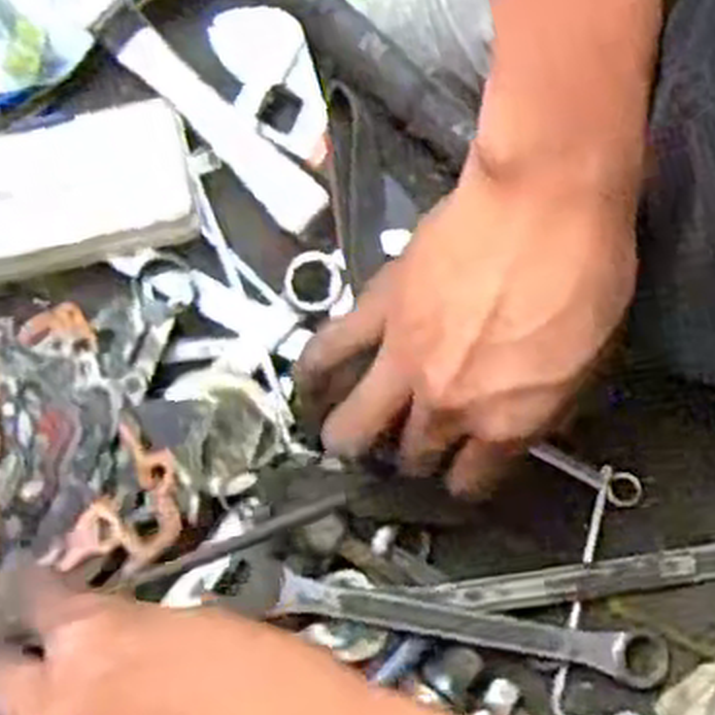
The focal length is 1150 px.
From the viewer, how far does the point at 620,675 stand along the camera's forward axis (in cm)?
48.9

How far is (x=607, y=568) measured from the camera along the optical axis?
1.641ft

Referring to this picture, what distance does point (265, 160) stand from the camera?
52.8cm

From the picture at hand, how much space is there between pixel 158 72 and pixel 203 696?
32.1cm

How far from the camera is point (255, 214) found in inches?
21.07

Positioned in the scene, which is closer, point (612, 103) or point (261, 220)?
point (612, 103)

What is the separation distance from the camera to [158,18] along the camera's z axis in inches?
21.54

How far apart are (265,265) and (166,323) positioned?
0.058 meters

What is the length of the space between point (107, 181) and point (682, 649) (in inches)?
12.66

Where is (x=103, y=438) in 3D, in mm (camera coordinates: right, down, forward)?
(-106, 33, 479)

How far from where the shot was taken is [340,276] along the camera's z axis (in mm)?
515

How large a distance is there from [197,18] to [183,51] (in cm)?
1.8

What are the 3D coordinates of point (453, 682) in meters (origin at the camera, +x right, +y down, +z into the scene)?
(0.040, 0.134, 0.479)

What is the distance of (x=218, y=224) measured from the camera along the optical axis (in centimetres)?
53.3

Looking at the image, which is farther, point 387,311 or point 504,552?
point 504,552

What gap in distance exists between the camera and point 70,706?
312 mm

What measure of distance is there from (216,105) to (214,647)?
0.949ft

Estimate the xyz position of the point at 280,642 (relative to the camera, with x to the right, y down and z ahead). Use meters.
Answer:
(-0.022, 0.082, 0.333)

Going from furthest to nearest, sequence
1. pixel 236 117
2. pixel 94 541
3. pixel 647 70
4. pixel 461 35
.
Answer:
1. pixel 461 35
2. pixel 236 117
3. pixel 94 541
4. pixel 647 70

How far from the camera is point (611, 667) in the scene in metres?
0.490

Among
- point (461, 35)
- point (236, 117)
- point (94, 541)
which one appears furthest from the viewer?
point (461, 35)

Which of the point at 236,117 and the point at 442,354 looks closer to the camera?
the point at 442,354
